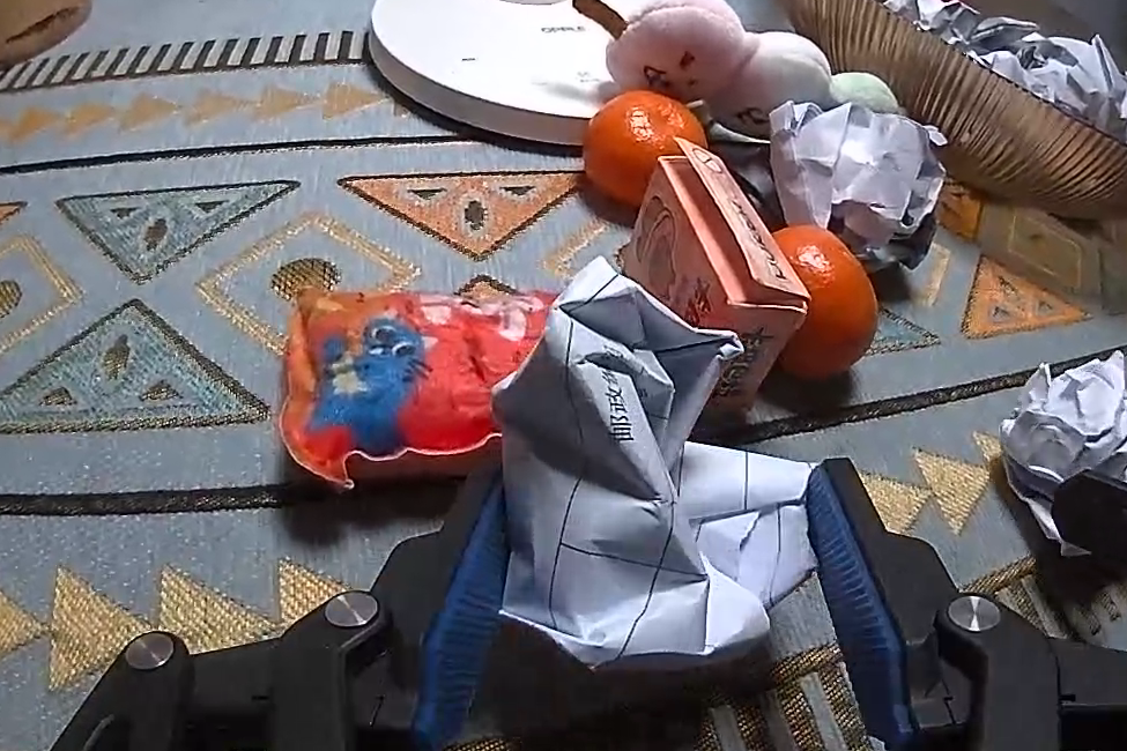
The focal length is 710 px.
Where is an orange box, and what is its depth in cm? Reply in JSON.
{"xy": [701, 247], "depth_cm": 16.4}
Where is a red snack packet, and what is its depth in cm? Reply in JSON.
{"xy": [392, 378], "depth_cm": 13.5}
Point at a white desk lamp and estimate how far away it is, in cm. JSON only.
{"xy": [482, 39], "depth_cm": 26.2}
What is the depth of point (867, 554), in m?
0.09
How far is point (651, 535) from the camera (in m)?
0.10
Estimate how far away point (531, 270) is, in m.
0.20
